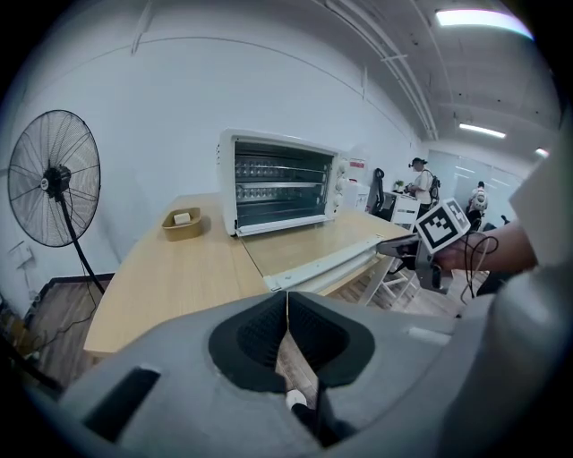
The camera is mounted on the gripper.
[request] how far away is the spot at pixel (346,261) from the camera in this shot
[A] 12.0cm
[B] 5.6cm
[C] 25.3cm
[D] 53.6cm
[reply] [C] 25.3cm
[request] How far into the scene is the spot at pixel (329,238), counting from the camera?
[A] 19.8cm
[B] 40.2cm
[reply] [B] 40.2cm
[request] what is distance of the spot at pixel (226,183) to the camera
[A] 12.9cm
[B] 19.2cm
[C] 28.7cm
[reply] [C] 28.7cm
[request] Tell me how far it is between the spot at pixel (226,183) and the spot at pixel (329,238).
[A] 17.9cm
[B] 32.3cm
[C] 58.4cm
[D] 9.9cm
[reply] [B] 32.3cm
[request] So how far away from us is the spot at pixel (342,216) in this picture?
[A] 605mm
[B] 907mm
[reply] [A] 605mm
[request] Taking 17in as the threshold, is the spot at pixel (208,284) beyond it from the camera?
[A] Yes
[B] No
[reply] [B] No
